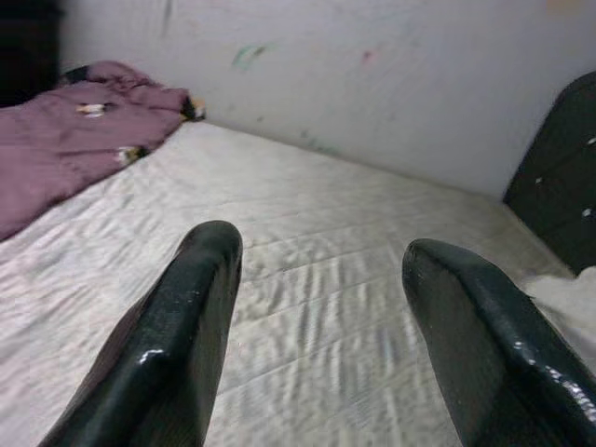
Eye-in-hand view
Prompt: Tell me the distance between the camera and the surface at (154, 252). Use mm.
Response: 712mm or so.

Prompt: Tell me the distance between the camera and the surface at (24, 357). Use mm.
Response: 476mm or so.

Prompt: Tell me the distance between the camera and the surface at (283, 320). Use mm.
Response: 638mm or so.

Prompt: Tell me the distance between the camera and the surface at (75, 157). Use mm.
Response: 908mm or so.

